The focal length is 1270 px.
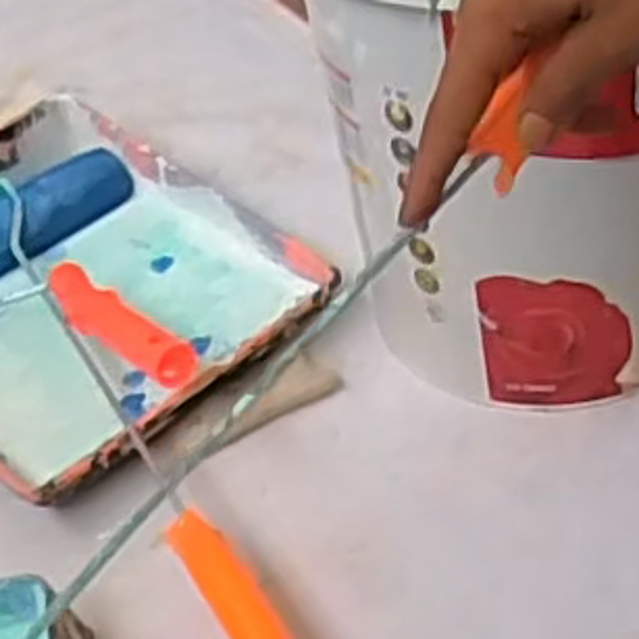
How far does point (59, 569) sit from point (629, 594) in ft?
1.14

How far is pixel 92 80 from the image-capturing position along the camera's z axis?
1.23 metres

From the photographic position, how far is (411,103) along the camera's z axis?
2.312 ft

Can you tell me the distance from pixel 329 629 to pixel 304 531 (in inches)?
2.99

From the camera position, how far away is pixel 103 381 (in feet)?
2.84

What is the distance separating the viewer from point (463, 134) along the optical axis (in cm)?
44.1

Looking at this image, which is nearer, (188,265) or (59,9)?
(188,265)

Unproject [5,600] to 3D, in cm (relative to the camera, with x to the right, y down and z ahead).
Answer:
(-17.0, 15.3, 71.8)

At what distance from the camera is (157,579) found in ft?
2.51

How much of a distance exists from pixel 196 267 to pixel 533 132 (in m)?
0.54

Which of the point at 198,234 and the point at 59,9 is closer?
the point at 198,234

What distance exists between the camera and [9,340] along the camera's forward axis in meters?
0.92

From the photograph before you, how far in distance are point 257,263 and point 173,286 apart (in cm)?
6.3

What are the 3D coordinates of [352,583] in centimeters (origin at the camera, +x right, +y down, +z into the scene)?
(2.0, 15.3, 74.2)

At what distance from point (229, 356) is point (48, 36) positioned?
56.6 cm

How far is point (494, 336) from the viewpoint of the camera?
2.592ft

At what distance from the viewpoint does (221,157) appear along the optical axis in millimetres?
1091

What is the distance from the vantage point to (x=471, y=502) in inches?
30.85

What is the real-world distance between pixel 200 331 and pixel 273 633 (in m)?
0.29

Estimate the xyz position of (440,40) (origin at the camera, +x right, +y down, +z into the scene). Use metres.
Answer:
(0.063, -0.145, 0.656)
